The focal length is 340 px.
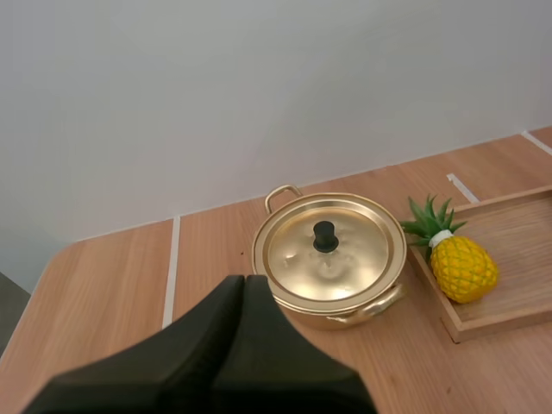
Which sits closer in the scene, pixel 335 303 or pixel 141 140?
pixel 335 303

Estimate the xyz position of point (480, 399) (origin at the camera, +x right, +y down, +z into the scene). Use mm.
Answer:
(181, 177, 303)

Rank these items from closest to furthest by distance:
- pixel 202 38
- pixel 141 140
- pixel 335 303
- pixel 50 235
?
pixel 335 303, pixel 202 38, pixel 141 140, pixel 50 235

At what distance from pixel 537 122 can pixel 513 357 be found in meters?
0.437

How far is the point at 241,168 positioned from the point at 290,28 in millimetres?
216

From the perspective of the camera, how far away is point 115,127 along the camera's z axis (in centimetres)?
45.5

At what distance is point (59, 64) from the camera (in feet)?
1.284

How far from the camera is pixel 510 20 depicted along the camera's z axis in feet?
1.465

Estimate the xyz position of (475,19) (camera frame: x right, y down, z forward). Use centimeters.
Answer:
(25.5, -24.7, 43.8)

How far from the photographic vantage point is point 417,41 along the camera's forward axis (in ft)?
1.460

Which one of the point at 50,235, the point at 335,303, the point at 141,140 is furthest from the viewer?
the point at 50,235

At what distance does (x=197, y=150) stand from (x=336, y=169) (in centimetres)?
22.9

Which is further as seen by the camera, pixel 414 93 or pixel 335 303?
pixel 414 93

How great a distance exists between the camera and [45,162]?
1.546ft

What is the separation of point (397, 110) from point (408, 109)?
0.018 meters

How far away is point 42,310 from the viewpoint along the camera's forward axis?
0.477m

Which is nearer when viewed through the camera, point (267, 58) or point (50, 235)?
point (267, 58)

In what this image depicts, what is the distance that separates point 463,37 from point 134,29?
1.386 ft

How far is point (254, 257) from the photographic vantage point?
1.252ft

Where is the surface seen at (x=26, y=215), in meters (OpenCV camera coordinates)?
(-0.404, 0.014, 0.524)

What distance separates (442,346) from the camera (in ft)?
1.124

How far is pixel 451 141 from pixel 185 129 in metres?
0.432

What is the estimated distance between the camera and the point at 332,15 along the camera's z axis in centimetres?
40.7
